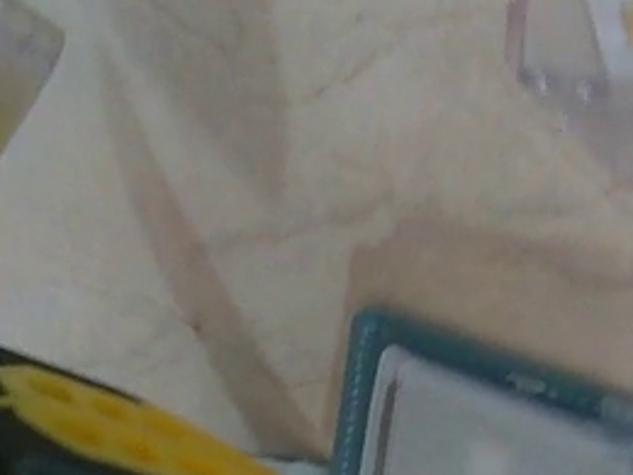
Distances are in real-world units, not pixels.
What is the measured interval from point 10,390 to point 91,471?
1.07 inches

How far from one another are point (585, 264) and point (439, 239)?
3.2 cm

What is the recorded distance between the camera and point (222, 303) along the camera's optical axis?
0.773ft

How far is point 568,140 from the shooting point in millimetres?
172

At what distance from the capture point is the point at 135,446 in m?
0.17

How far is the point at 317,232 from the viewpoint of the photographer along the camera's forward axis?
0.21m

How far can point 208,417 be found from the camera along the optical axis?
0.803ft

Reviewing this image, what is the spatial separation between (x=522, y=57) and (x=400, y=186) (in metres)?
0.04

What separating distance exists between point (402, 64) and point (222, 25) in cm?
5.0

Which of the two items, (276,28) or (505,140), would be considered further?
(276,28)

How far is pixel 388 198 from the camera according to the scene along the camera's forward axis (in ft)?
0.66

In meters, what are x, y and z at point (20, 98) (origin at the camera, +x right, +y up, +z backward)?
(-0.038, 0.017, -0.130)

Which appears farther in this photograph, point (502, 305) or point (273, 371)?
point (273, 371)

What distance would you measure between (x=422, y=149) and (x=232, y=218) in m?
0.06

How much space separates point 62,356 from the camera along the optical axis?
0.922ft

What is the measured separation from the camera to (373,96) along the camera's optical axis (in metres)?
0.20

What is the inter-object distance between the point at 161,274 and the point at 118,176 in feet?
0.09

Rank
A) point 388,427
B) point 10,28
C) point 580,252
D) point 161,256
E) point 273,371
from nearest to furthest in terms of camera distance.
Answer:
1. point 10,28
2. point 580,252
3. point 388,427
4. point 273,371
5. point 161,256

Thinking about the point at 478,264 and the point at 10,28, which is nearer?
the point at 10,28

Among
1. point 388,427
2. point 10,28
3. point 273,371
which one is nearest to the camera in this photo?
point 10,28

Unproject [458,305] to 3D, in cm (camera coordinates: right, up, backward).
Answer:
(2.9, -1.4, -19.2)

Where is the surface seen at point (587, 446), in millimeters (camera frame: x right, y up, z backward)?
(49, -37, -165)

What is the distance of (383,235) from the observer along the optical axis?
0.20m
